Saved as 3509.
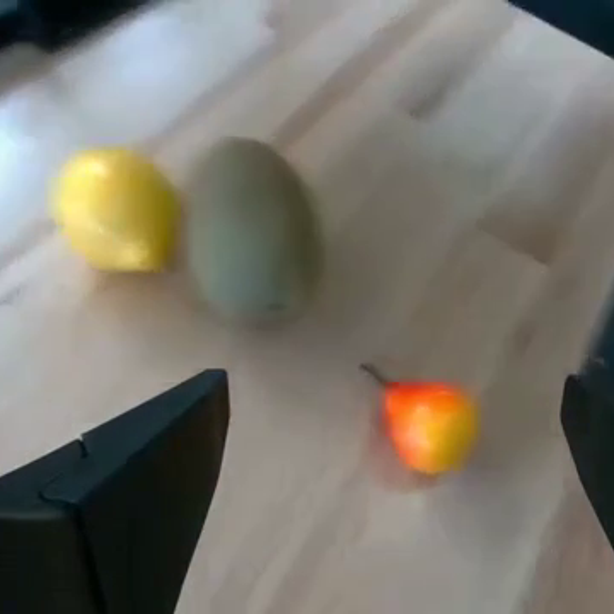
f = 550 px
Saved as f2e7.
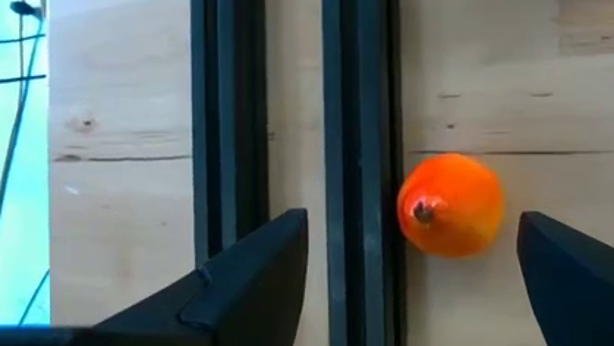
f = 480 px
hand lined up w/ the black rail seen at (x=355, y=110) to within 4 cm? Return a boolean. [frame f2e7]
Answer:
True
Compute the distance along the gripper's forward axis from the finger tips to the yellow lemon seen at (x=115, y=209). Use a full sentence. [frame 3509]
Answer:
Depth-wise, along the approach, the yellow lemon seen at (x=115, y=209) lies in front of the fingers by 9.6 cm.
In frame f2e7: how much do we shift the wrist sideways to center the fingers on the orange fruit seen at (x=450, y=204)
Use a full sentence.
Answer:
The arm's lateral step to align the jaws with the orange fruit seen at (x=450, y=204) is 1.2 cm to the right.
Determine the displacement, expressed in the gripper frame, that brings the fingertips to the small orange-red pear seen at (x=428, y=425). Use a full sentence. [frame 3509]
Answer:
For the tool tip to get to the small orange-red pear seen at (x=428, y=425), move it 1.6 cm to the right, 4.3 cm down and 6.3 cm forward.
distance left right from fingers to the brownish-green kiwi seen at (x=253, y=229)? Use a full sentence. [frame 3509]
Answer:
The left/right displacement of the brownish-green kiwi seen at (x=253, y=229) relative to the tool tip is 4.3 cm to the left.
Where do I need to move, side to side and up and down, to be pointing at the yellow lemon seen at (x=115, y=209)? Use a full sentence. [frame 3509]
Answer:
The planar move that aligns the end effector with the yellow lemon seen at (x=115, y=209) is 9.2 cm to the left and 2.3 cm up.
